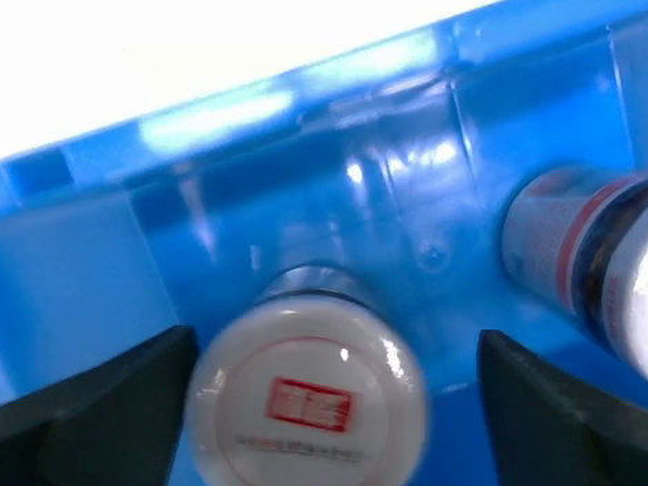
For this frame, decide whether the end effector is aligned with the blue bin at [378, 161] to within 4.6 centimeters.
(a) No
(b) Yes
(b) Yes
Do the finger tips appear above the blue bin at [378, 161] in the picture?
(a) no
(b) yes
(a) no
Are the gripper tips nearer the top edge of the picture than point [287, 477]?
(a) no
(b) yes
(b) yes
